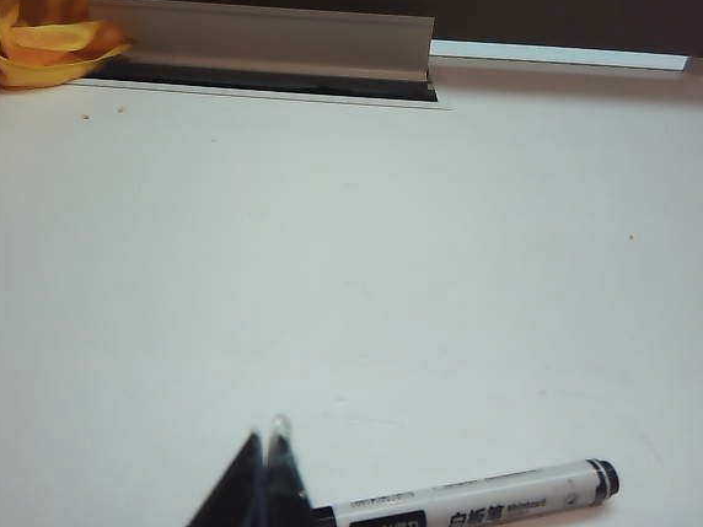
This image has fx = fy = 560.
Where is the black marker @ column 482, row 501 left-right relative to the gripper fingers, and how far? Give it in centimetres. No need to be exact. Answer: Right: 7 cm.
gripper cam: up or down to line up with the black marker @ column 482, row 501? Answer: Down.
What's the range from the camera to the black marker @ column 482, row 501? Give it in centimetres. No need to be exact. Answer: Roughly 21 cm.
